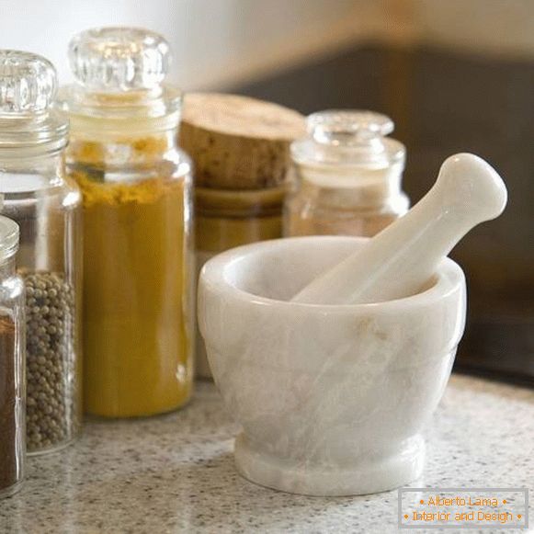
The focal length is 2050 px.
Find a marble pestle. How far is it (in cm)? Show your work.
Position in the image: (414, 238)
Opposite edges: (302, 302), (497, 174)
Apparent size = sqrt((497 - 302)^2 + (302 - 174)^2) = 233 px
Real size: about 10.0 cm
Depth = focal length * real size / apparent size = 2050 * 10.0 / 233 = 88.0 cm
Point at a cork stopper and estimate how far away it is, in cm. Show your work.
Position in the image: (238, 140)
Opposite edges: (181, 130), (289, 150)
Apparent size = sqrt((289 - 181)^2 + (150 - 130)^2) = 110 px
Real size: about 5.3 cm
Depth = focal length * real size / apparent size = 2050 * 5.3 / 110 = 98.8 cm
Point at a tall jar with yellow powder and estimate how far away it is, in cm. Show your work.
Position in the image: (130, 223)
Opposite edges: (119, 28), (144, 414)
Apparent size = sqrt((144 - 119)^2 + (414 - 28)^2) = 387 px
Real size: about 17.7 cm
Depth = focal length * real size / apparent size = 2050 * 17.7 / 387 = 93.8 cm
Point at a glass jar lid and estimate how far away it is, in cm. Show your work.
Position in the image: (119, 75)
Opposite edges: (71, 68), (178, 89)
Apparent size = sqrt((178 - 71)^2 + (89 - 68)^2) = 109 px
Real size: about 5.0 cm
Depth = focal length * real size / apparent size = 2050 * 5.0 / 109 = 94.0 cm
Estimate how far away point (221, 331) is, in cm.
87.0
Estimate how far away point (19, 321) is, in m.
0.87
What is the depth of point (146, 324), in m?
0.95
